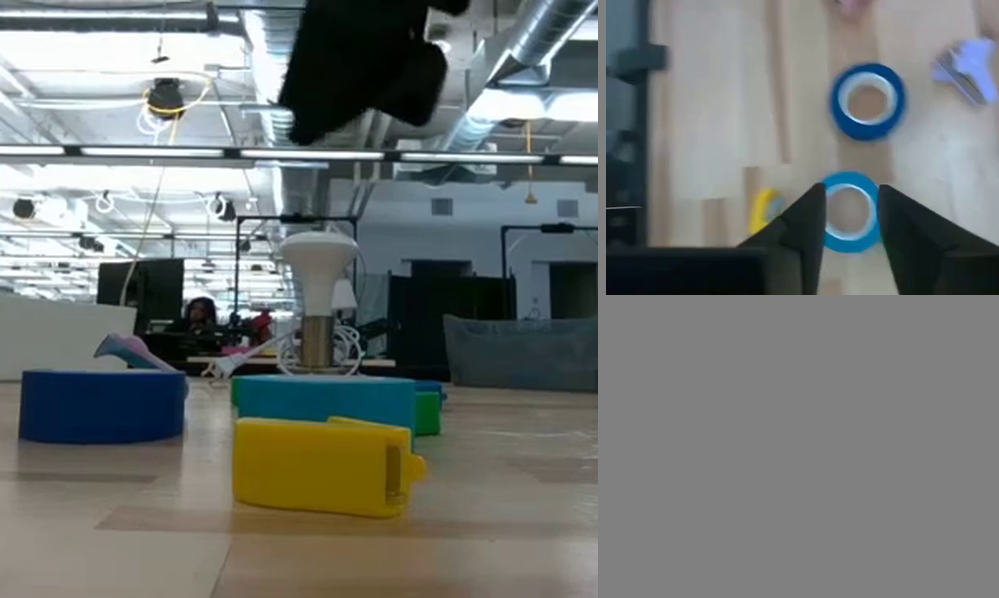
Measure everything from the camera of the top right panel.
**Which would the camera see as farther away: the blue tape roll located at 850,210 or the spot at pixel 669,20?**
spot at pixel 669,20

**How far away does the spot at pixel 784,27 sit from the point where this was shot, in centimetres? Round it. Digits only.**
26

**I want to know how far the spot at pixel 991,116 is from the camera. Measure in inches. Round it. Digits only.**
8

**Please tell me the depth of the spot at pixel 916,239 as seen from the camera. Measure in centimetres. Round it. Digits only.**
7

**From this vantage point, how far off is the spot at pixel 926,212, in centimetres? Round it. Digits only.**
8

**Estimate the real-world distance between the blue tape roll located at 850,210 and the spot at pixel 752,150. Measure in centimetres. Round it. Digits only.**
11

